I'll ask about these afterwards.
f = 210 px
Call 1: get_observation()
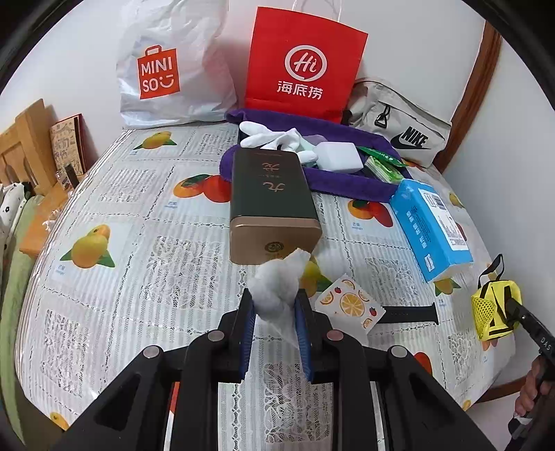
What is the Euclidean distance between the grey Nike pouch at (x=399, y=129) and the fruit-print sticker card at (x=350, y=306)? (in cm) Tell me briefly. 46.0 centimetres or so.
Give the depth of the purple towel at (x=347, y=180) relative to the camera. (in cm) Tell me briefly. 28.5 centimetres, roughly.
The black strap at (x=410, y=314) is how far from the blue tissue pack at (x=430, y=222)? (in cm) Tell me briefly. Looks like 12.7 centimetres.
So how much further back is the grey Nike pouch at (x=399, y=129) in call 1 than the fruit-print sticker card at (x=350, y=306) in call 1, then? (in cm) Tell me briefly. Approximately 20.4 centimetres.
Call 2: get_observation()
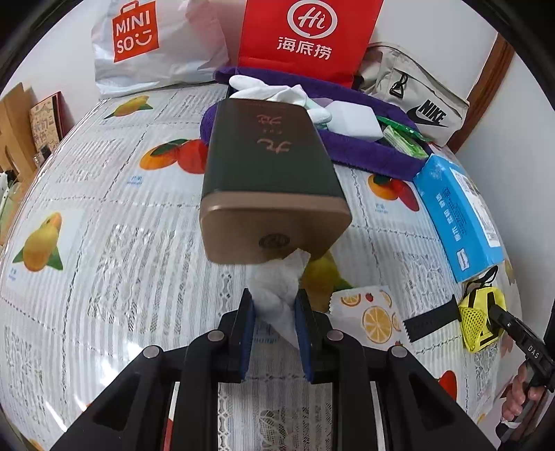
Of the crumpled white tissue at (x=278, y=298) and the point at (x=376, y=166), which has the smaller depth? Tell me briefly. Going with the crumpled white tissue at (x=278, y=298).
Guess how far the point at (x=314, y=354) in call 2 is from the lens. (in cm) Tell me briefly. The depth is 7.1 centimetres.
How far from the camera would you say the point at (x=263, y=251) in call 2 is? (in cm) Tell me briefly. 13.0 centimetres or so.
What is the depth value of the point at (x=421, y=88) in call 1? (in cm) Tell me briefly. Roughly 41.5 centimetres from the viewpoint.
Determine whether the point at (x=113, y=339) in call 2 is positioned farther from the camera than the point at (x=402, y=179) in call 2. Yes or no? No
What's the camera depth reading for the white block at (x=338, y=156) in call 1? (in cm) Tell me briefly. Approximately 30.4 centimetres.
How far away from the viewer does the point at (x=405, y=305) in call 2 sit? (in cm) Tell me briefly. Roughly 15.3 centimetres from the viewpoint.
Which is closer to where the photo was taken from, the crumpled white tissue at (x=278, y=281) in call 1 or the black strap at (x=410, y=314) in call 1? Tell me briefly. Should be the crumpled white tissue.
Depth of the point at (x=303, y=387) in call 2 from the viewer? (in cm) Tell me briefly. Approximately 11.1 centimetres.
